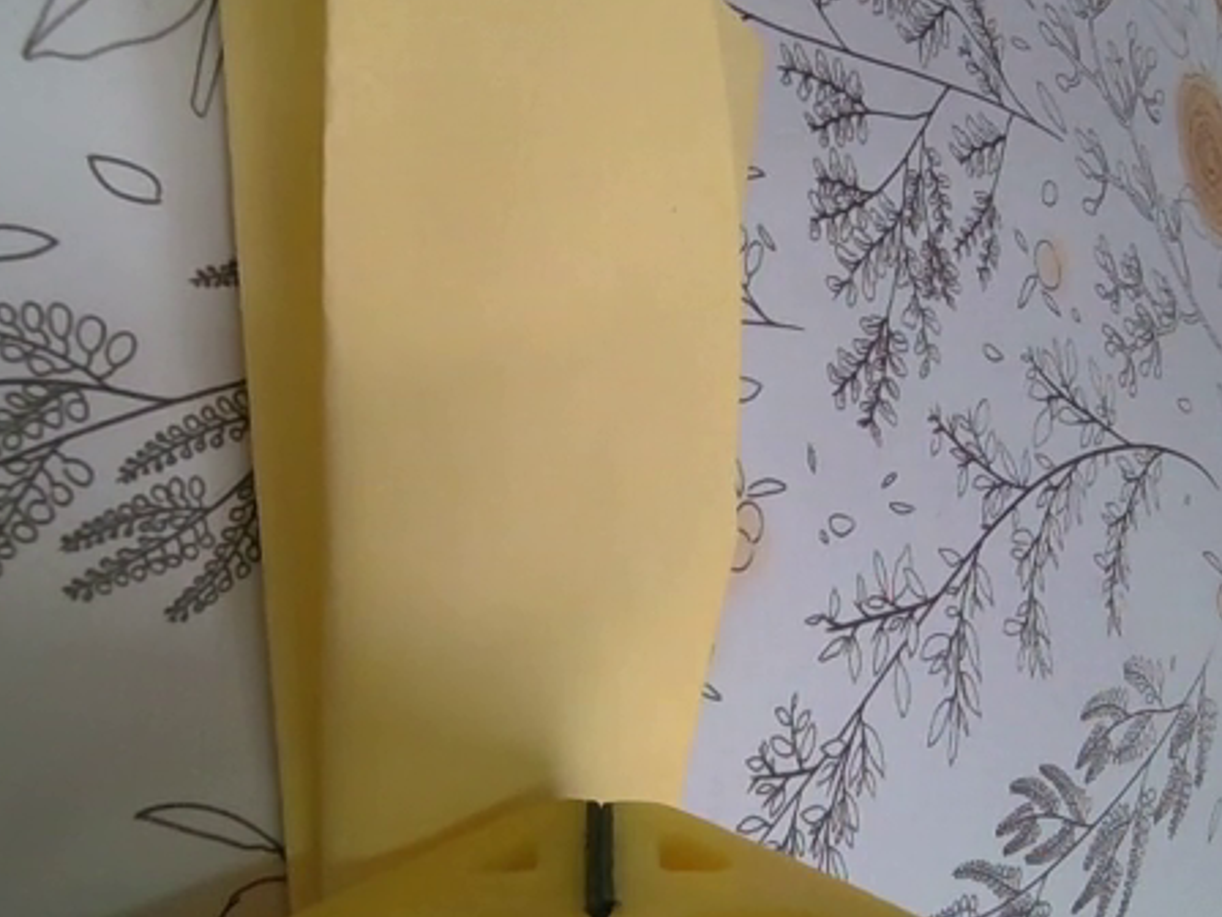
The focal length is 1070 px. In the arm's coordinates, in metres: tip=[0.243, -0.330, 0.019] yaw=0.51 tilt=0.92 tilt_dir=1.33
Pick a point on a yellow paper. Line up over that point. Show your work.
Yellow paper: at (486, 203)
Spot straight below the gripper: (545, 844)
Gap right in the image ≈ -0.015 m
Gap up in the image ≈ 0.054 m
Image right, in the arm's axes = (cos(yaw), sin(yaw)) = (cos(0.51), sin(0.51)) = (0.873, 0.488)
Image up, in the arm's axes = (-sin(yaw), cos(yaw)) = (-0.488, 0.873)
Move = gap right · image right + gap up · image up = -0.015 · (0.873, 0.488) + 0.054 · (-0.488, 0.873) = (-0.039, 0.040) m
New position = tip + move = (0.243, -0.330) + (-0.039, 0.040) = (0.204, -0.290) m
Length of the move = √((-0.039)² + 0.040²) = 0.056 m
Lined up before moving (within 0.02 m)? 0.056 ≥ 0.02, so no
